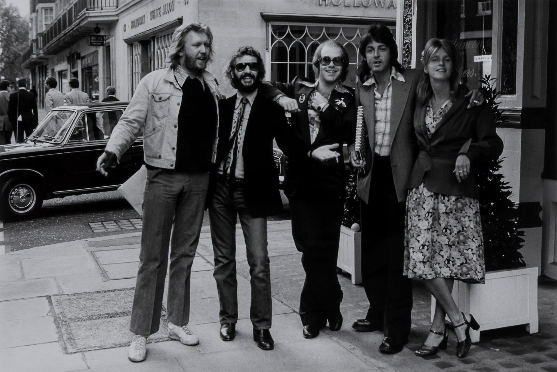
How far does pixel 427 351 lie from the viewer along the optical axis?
4.10 meters

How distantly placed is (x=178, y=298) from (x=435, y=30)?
4.22 metres

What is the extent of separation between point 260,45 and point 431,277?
1192cm

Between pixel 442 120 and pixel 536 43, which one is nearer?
pixel 442 120

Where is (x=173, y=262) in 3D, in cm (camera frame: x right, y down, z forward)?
(-70, 51, 430)

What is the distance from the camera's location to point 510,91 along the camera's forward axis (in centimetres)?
593

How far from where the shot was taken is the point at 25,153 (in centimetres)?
949

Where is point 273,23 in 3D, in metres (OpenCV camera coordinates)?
(-0.11, -3.88, 15.42)

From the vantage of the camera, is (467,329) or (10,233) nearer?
(467,329)

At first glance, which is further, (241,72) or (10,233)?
(10,233)

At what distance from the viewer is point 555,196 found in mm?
5816

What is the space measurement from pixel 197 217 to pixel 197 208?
0.24ft

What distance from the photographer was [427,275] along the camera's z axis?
405 centimetres

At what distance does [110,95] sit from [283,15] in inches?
176

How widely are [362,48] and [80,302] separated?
3041 millimetres

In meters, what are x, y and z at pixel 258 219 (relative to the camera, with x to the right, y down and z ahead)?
(-0.13, 0.22, 4.27)

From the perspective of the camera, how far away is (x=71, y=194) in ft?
32.3

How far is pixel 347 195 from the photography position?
5770mm

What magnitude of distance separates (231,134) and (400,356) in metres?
1.80

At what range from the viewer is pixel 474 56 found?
6469 millimetres

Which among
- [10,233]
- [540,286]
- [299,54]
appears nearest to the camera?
[540,286]

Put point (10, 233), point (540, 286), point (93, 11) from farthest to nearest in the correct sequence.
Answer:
point (93, 11) > point (10, 233) > point (540, 286)

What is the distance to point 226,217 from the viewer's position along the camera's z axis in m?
4.32
